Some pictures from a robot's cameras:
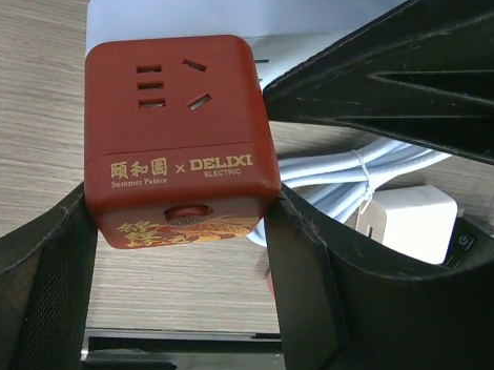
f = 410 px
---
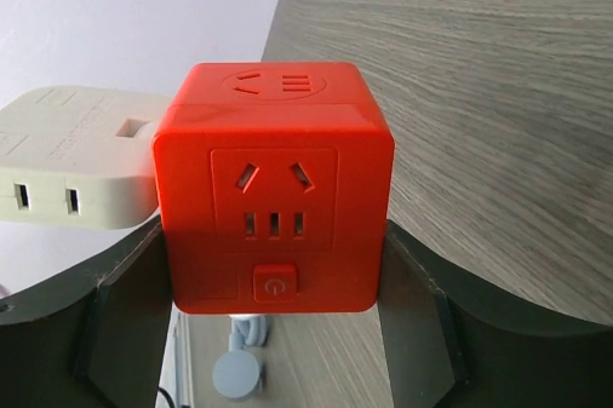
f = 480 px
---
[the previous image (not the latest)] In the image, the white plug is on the right.
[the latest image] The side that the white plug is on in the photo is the left.
